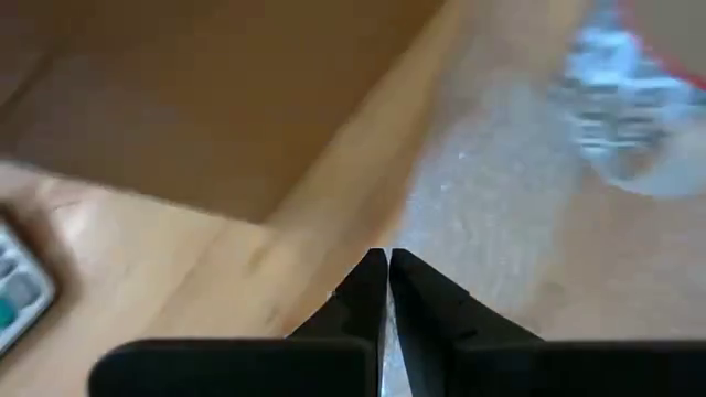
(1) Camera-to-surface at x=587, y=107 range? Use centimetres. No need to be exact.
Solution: 22 cm
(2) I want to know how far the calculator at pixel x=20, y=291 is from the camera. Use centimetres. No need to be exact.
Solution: 24 cm
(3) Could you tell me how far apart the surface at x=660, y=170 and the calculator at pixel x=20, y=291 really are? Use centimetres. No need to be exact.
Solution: 42 cm
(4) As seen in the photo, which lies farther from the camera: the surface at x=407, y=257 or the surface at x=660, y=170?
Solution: the surface at x=660, y=170
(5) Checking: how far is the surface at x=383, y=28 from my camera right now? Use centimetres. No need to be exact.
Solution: 21 cm
